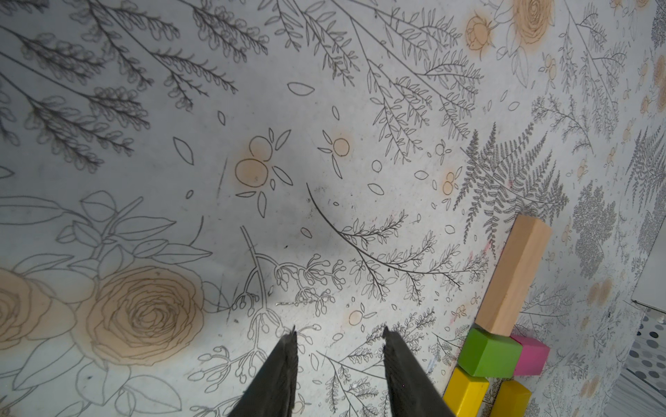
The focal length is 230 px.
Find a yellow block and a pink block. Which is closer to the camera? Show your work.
Yellow block: pixel (466, 390), depth ≈ 18.1 cm
Pink block: pixel (535, 352), depth ≈ 21.9 cm
Depths: 18.1 < 21.9
Closer to the camera: yellow block
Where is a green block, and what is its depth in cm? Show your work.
Pixel: (489, 357)
Opposite edges: (483, 376), (495, 335)
Size in pixels = √((495 - 483)² + (376 - 335)²) = 43 px
Real size ≈ 3.3 cm
Distance from the camera = focal length × real size / size in pixels = 230 × 3.3 / 43 = 17.7 cm
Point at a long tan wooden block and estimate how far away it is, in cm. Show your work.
Pixel: (526, 245)
Opposite edges: (490, 332), (536, 218)
Size in pixels = √((536 - 490)² + (332 - 218)²) = 123 px
Real size ≈ 8.7 cm
Distance from the camera = focal length × real size / size in pixels = 230 × 8.7 / 123 = 16.3 cm
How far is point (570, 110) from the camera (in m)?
0.192
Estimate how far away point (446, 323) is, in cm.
17.2
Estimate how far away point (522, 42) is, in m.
0.152
